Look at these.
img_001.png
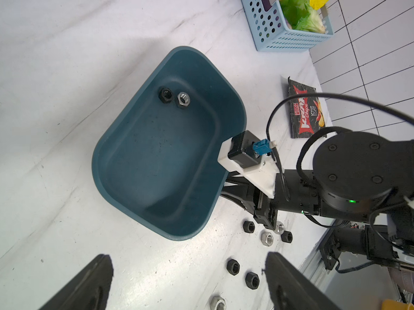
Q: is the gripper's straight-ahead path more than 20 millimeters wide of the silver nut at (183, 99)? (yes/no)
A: Yes
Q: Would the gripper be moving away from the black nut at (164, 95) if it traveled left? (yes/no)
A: No
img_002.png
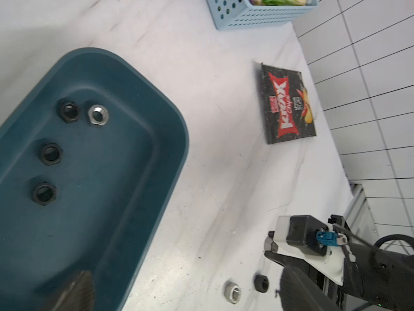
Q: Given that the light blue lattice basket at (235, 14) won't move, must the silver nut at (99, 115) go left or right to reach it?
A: Right
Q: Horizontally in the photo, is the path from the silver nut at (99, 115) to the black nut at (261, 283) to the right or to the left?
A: Right
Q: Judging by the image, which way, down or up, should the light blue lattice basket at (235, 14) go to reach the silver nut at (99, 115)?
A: Down
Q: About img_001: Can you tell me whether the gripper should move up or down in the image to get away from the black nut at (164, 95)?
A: Down
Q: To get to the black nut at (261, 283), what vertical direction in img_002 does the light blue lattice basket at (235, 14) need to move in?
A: Down
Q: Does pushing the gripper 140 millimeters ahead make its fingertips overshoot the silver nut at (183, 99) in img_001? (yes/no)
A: No
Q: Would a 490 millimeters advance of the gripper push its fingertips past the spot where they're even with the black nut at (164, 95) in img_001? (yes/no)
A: Yes
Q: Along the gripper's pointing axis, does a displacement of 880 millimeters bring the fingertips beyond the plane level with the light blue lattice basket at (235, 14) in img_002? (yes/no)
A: Yes
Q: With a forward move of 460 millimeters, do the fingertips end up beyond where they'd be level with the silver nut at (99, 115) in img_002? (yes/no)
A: Yes
